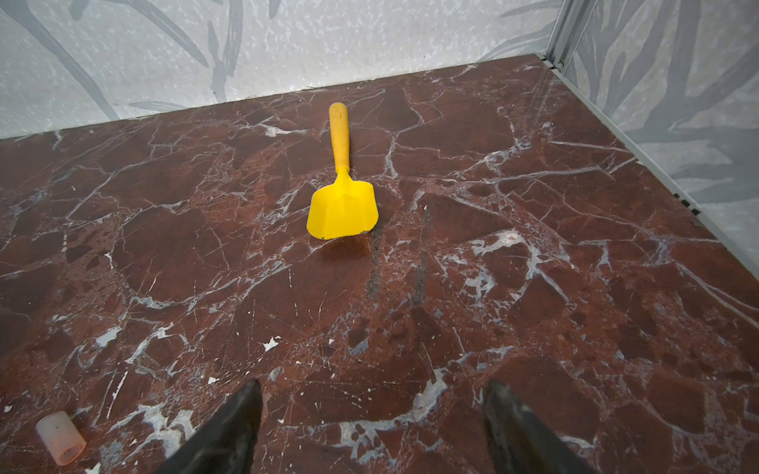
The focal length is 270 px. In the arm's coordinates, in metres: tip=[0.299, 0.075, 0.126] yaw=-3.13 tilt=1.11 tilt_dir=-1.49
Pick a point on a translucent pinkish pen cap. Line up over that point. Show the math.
Translucent pinkish pen cap: pixel (64, 441)
Spot straight below the gripper: (387, 421)
Error right in the image ≈ -0.233 m
Error up in the image ≈ -0.011 m
Image right, in the arm's axes = (cos(yaw), sin(yaw)) = (cos(-3.13), sin(-3.13)) = (-1.000, -0.012)
Image up, in the arm's axes = (-sin(yaw), cos(yaw)) = (0.012, -1.000)
Move = error right × image right + error up × image up = -0.233 × (-1.000, -0.012) + (-0.011) × (0.012, -1.000) = (0.233, 0.014) m
Target = tip + move = (0.299, 0.075) + (0.233, 0.014) = (0.532, 0.089) m
Length of the move = √(0.233² + 0.014²) = 0.233 m
Already lined up (within 0.02 m)? 0.233 ≥ 0.02, so no
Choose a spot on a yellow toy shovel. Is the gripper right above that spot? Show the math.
Yellow toy shovel: pixel (344, 213)
Spot straight below the gripper: (387, 421)
Error right in the image ≈ -0.037 m
Error up in the image ≈ 0.170 m
Image right, in the arm's axes = (cos(yaw), sin(yaw)) = (cos(-3.13), sin(-3.13)) = (-1.000, -0.012)
Image up, in the arm's axes = (-sin(yaw), cos(yaw)) = (0.012, -1.000)
Move = error right × image right + error up × image up = -0.037 × (-1.000, -0.012) + 0.170 × (0.012, -1.000) = (0.039, -0.170) m
Target = tip + move = (0.299, 0.075) + (0.039, -0.170) = (0.338, -0.095) m
Length of the move = √(0.039² + (-0.170)²) = 0.174 m
Lined up (within 0.02 m)? 0.174 ≥ 0.02, so no
